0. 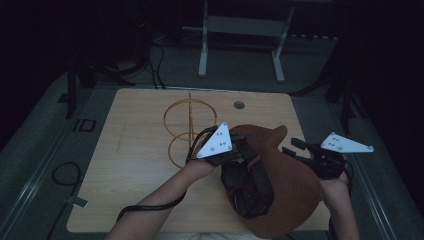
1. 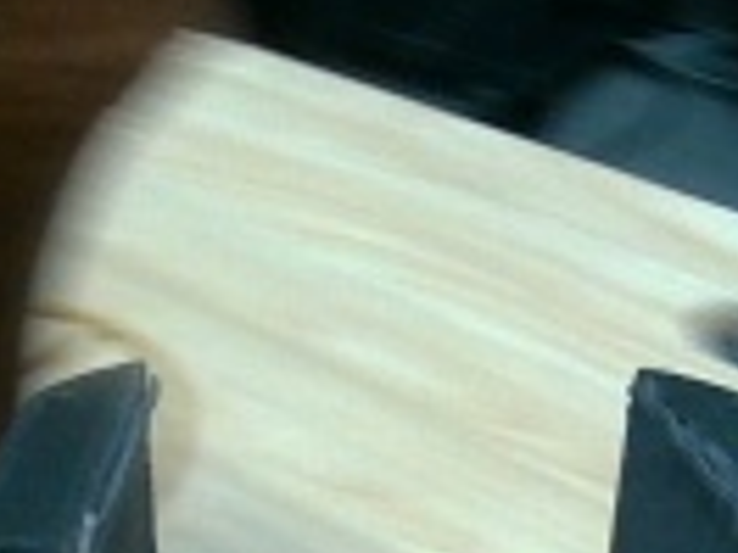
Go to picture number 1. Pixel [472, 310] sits 51.6 cm from the camera.
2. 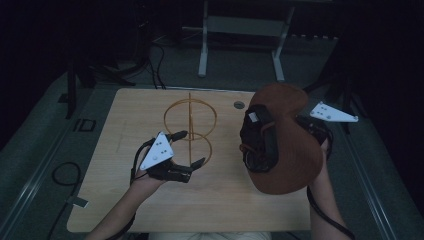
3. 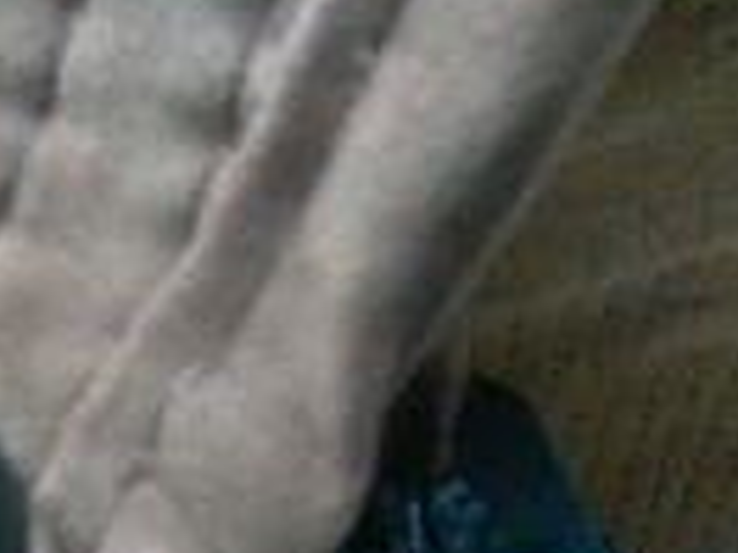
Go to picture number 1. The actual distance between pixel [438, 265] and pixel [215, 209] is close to 11.3 cm.
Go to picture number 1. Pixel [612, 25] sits 206.2 cm from the camera.
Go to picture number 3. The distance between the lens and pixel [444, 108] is 5.8 cm.
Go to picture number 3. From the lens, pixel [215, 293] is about 6.2 cm away.
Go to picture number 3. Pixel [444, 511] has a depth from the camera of 8.1 cm.
